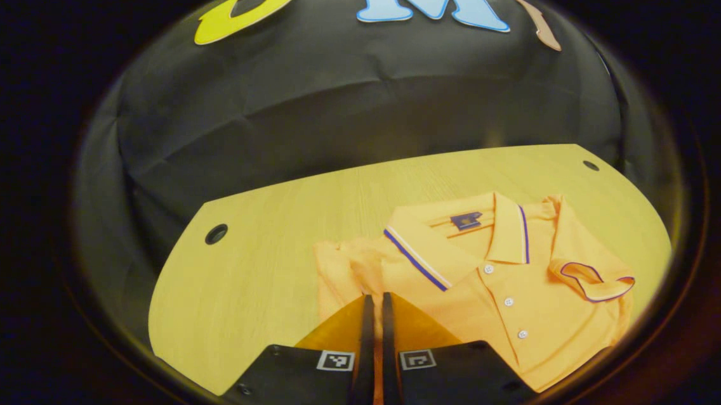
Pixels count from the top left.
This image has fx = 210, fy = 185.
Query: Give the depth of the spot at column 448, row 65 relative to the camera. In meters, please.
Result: Estimated at 0.299m.
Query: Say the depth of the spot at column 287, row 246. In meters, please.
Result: Roughly 0.244m.
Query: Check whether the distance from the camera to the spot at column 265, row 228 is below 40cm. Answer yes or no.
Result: Yes.
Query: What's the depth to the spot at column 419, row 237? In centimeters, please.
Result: The spot at column 419, row 237 sits about 20.9cm away.
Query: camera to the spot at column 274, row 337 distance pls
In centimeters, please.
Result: About 13.9cm from the camera.
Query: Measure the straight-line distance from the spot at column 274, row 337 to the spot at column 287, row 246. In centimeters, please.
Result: Looks like 13.3cm.
